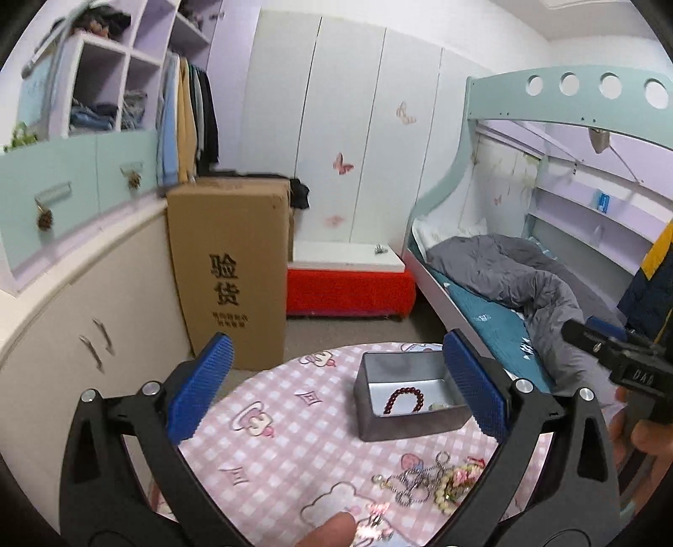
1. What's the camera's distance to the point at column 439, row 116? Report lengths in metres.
approx. 1.40 m
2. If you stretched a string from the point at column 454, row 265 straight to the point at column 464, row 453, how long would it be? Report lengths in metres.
approx. 1.19 m
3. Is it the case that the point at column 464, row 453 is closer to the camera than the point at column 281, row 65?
yes
